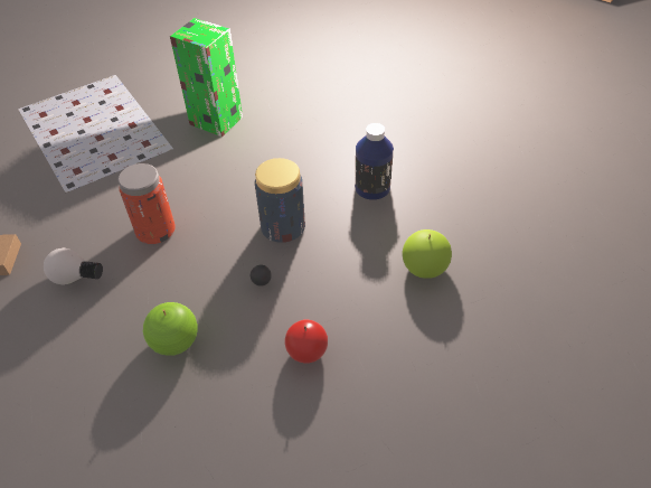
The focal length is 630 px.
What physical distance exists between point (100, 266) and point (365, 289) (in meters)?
0.41

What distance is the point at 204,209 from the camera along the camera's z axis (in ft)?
3.60

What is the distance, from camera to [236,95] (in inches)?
47.92

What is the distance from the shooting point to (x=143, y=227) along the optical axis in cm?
101.1

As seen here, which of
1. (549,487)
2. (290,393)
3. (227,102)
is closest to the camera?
(549,487)

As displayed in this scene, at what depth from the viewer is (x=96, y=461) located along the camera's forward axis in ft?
2.64

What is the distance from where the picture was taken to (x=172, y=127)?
1250 mm

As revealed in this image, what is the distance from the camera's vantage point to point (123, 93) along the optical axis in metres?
1.33

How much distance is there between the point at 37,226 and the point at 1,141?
265mm

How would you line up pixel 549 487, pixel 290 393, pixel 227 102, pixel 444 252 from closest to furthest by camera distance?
pixel 549 487
pixel 290 393
pixel 444 252
pixel 227 102

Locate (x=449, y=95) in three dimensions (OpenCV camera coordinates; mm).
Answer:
(253, -303, 1300)

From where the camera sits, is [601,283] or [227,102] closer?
[601,283]

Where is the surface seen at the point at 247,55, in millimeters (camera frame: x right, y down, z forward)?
(-173, -419, 1412)

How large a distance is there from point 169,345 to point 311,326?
0.641ft

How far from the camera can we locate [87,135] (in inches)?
48.68

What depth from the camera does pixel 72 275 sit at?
3.167 feet

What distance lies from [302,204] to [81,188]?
425 mm

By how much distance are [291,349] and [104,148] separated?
0.61 m

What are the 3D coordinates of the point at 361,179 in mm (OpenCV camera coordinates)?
(62, -110, 1081)

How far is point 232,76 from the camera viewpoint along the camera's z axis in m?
1.18

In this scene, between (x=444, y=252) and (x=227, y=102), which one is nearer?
(x=444, y=252)

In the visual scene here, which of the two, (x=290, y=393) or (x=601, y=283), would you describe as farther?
(x=601, y=283)

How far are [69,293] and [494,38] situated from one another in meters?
1.05
